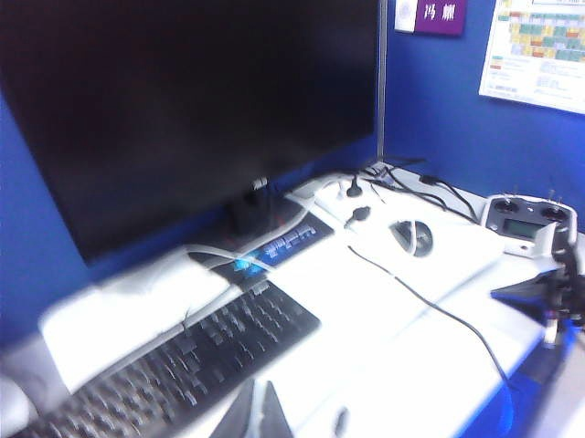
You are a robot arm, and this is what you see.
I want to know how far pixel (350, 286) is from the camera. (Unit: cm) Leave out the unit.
70.8
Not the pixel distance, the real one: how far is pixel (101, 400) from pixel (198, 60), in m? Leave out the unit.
0.472
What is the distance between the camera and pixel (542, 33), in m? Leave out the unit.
0.770
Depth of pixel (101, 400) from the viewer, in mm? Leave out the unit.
541
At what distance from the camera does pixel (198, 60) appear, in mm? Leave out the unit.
579
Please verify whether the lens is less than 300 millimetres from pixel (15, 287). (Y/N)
N
